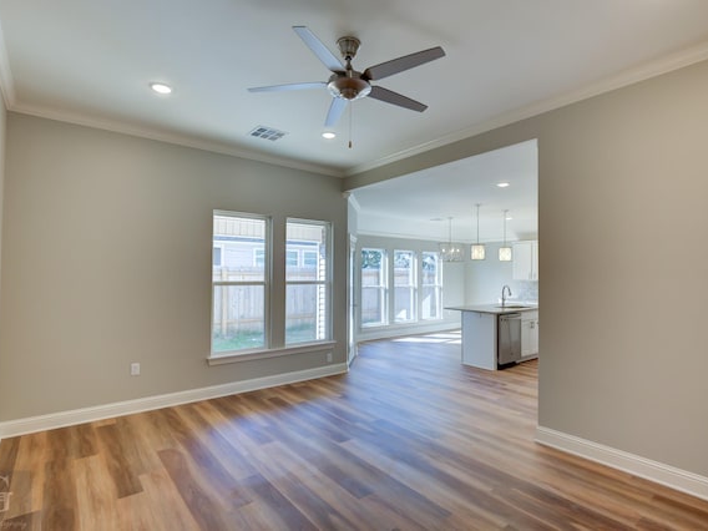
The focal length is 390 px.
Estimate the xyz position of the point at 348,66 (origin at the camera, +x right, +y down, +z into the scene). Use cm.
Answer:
(-3, -117, 228)

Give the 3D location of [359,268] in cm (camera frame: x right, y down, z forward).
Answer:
(13, 7, 855)

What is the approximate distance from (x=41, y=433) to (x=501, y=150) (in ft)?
16.1

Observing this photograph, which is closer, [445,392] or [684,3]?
[684,3]

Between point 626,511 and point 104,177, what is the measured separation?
4982mm

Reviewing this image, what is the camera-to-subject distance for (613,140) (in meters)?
2.86

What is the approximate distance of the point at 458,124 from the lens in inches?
148

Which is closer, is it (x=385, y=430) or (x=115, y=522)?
(x=115, y=522)

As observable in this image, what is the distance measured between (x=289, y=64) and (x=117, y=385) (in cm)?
345

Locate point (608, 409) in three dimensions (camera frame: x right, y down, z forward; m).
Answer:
(1.92, 1.08, 2.87)

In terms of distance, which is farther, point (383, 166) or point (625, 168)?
point (383, 166)

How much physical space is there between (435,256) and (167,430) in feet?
26.1

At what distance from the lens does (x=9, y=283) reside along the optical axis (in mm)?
3405

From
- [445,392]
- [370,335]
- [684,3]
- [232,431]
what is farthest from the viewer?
[370,335]

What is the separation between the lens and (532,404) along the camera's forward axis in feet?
14.0

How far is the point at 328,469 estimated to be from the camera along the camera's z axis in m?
2.81

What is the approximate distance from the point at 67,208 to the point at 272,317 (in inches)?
95.3

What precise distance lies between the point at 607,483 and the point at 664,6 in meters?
2.94

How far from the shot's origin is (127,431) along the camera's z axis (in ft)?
11.4

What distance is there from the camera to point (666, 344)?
262 centimetres

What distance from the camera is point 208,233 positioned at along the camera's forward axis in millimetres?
4486

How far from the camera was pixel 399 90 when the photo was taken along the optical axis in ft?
10.2

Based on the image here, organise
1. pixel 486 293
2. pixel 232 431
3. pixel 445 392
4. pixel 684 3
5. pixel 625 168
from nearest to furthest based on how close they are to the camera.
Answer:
pixel 684 3
pixel 625 168
pixel 232 431
pixel 445 392
pixel 486 293
